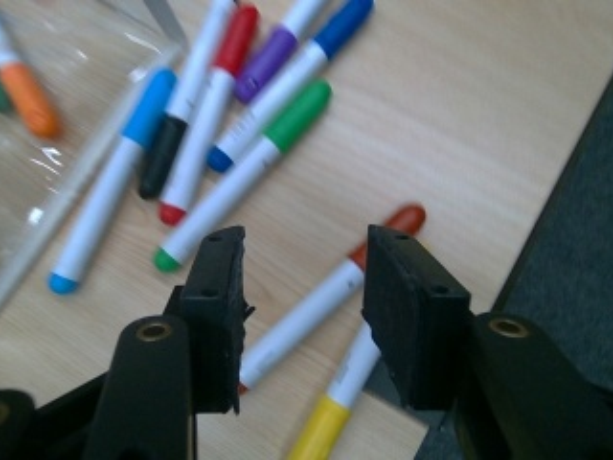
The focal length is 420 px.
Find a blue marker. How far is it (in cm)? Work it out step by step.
Pixel: (104, 196)
Edges: (58, 291), (169, 69)
Size in pixels = √((169 − 58)² + (291 − 69)²) = 248 px
Physical size ≈ 13.5 cm
Depth = focal length × physical size / size in pixels = 420 × 13.5 / 248 = 22.9 cm
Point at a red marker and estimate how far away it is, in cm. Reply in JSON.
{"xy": [181, 186], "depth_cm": 22.2}
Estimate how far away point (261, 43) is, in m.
0.25
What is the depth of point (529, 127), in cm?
23.5
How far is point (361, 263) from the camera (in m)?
0.21
